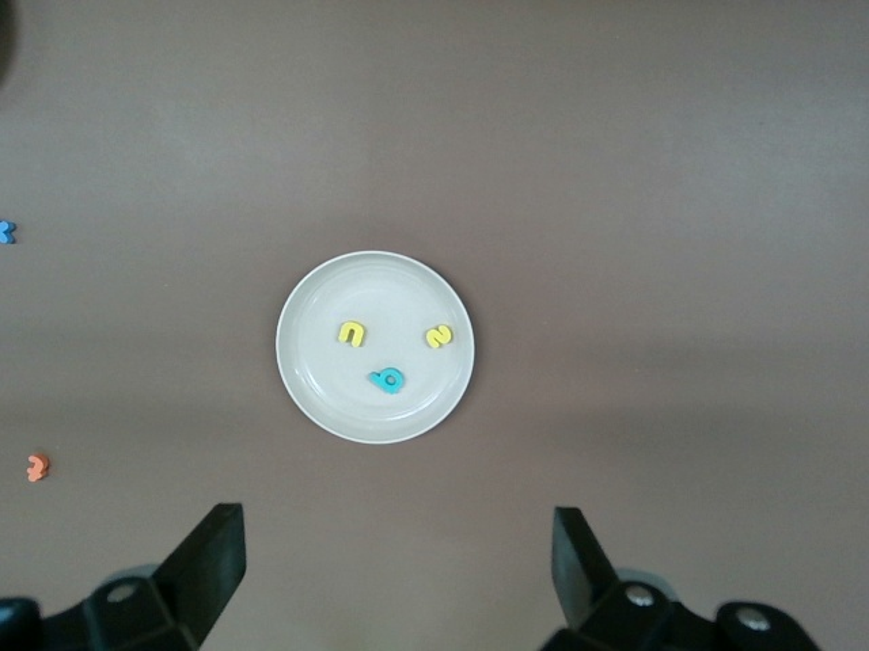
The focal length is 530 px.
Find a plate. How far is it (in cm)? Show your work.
Pixel: (375, 335)
Opposite edges: (276, 347), (473, 347)
Size in the image = 473 - 276 = 197 px
Physical size ≈ 19.9 cm
Distance from the camera = focal length * physical size / size in the image = 530 * 19.9 / 197 = 53.5 cm
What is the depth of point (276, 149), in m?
0.518
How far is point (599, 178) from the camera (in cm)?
51.3
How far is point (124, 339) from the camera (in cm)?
56.0
